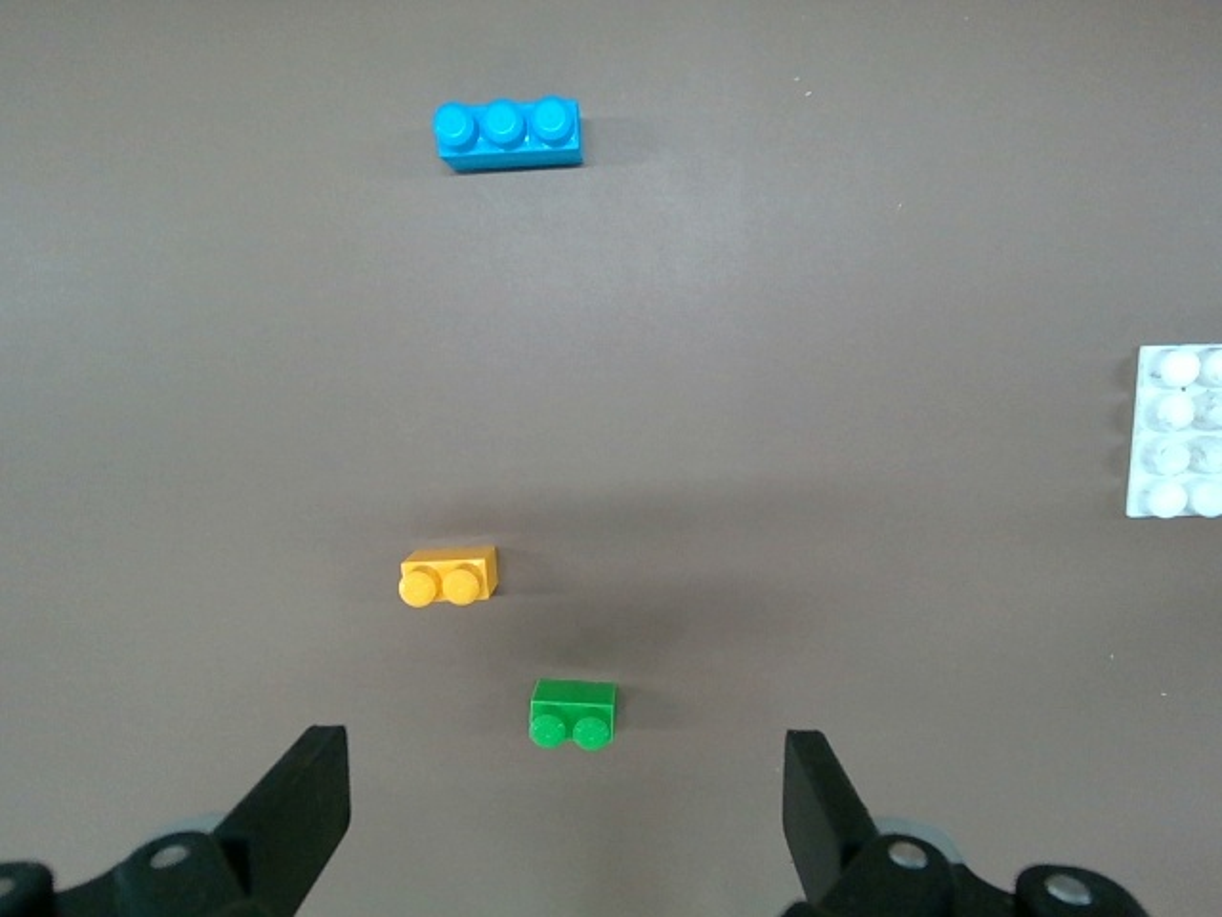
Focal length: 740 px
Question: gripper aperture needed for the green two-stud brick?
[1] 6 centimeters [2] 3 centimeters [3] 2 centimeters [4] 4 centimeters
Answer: 1

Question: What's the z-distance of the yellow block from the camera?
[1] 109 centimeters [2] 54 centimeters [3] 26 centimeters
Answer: 2

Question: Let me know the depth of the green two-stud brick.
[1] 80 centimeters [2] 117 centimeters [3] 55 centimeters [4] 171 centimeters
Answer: 3

